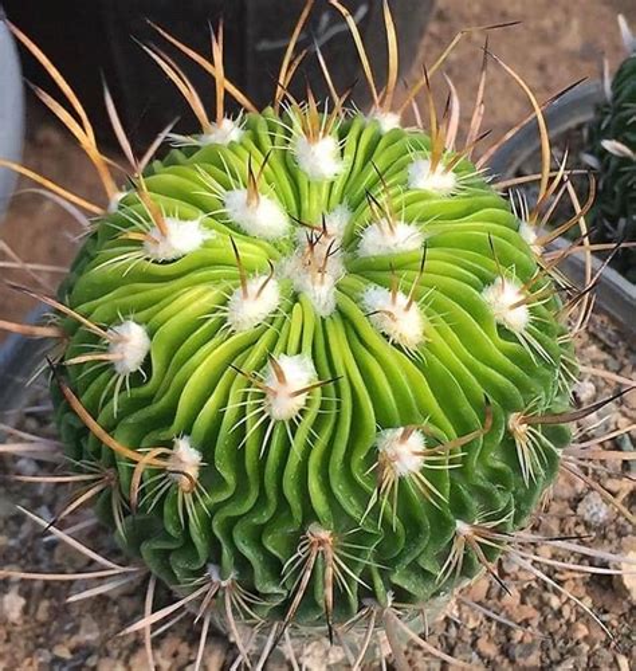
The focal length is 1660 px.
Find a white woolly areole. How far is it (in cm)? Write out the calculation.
Location: (389, 238)
Edge pixels: (360, 242), (423, 234)
Size in pixels = sqrt((423 - 360)^2 + (242 - 234)^2) = 64 px
True size: about 1.0 cm
Distance = focal length * true size / size in pixels = 1660 * 1.0 / 64 = 25.9 cm
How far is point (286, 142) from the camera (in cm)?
28.1
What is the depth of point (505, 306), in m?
0.258
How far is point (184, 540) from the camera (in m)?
0.262
